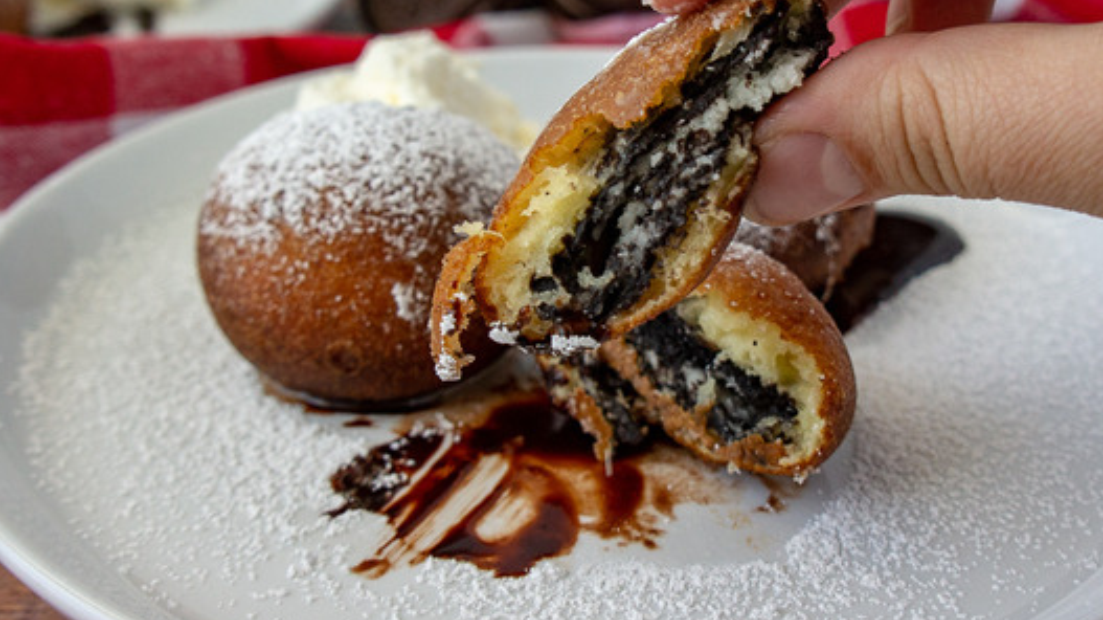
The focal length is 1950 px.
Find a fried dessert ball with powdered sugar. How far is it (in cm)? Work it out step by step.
Location: (344, 246)
Opposite edges: (273, 388), (415, 112)
Size in the image = √((415 - 273)² + (388 - 112)²) = 310 px
Actual size ≈ 4.5 cm
Depth = focal length × actual size / size in the image = 1950 × 4.5 / 310 = 28.3 cm
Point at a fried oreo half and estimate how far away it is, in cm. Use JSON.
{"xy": [635, 174], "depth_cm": 23.8}
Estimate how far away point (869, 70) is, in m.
0.224
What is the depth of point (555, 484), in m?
0.270
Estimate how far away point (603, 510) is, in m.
0.265
